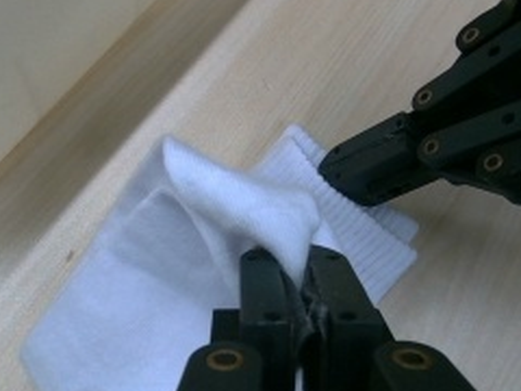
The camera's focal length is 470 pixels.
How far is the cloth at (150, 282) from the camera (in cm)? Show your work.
Actual size ≈ 12.8 cm
Opposite edges: (22, 350), (330, 189)
Size in pixels = √((330 - 22)² + (350 - 189)²) = 348 px
Distance = focal length × actual size / size in pixels = 470 × 12.8 / 348 = 17.3 cm
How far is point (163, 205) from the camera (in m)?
0.168
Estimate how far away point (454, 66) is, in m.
0.151
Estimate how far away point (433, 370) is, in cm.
6.7
